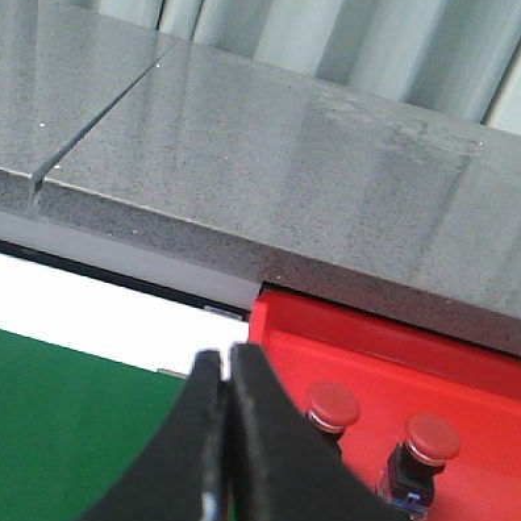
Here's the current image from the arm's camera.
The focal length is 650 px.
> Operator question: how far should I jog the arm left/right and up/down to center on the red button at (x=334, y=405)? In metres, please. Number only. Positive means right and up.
0.069, -0.198
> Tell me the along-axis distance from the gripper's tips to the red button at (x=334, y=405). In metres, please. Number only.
0.267
